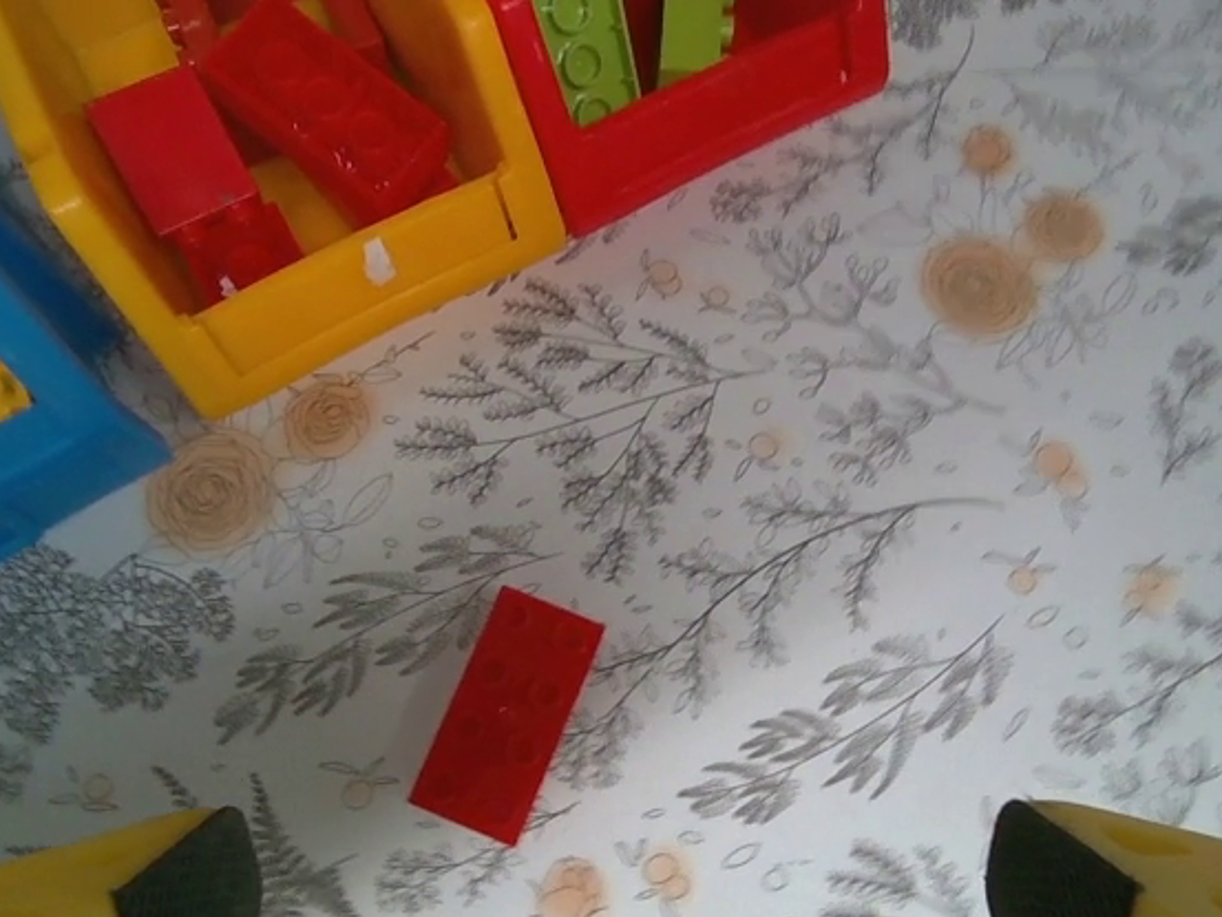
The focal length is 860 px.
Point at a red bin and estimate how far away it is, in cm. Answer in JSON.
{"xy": [708, 122], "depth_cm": 26.2}
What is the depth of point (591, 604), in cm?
25.9
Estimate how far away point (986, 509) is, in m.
0.270
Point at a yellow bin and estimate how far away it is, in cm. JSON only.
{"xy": [354, 277], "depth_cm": 24.3}
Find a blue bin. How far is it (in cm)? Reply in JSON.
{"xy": [1, 476], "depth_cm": 20.8}
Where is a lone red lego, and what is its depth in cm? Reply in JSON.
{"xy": [509, 712], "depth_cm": 23.0}
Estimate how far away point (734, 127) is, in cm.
26.6
